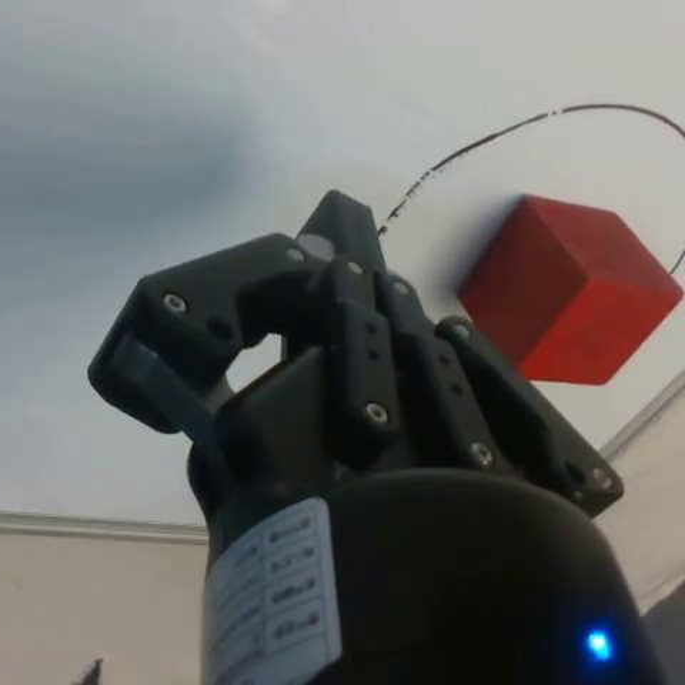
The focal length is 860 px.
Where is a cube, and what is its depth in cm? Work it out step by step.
Location: (568, 291)
Opposite edges: (500, 225), (630, 355)
Size in pixels = √((630 - 500)² + (355 - 225)²) = 184 px
Physical size ≈ 7.1 cm
Depth = focal length · physical size / size in pixels = 860 · 7.1 / 184 = 33.2 cm
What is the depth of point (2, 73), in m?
0.26
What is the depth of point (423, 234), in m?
0.35
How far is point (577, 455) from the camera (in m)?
0.16
